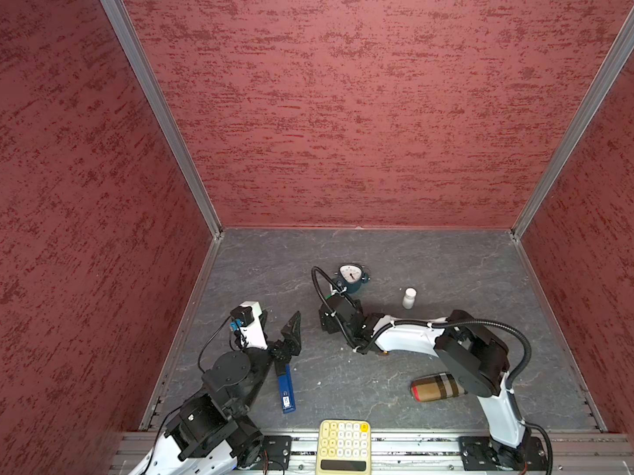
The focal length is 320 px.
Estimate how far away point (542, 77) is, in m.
0.834
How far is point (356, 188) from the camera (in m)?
1.114
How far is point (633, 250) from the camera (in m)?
0.756
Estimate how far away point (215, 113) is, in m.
0.918
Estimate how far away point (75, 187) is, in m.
0.644
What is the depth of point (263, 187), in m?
1.121
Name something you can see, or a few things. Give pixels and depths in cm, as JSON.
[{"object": "yellow calculator", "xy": [344, 449], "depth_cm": 74.3}]
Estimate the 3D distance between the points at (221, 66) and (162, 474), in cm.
89.5
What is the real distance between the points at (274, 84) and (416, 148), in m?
0.448
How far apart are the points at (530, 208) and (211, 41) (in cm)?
112.7
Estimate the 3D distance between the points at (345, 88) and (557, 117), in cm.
62.5
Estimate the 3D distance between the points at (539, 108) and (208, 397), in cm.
108.9
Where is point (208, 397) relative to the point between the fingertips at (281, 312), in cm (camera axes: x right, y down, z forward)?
-9.4, 12.3, -14.8
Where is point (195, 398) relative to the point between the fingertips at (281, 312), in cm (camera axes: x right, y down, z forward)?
-11.4, 12.2, -15.4
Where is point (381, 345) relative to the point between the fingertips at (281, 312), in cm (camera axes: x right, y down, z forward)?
21.8, 6.7, -2.1
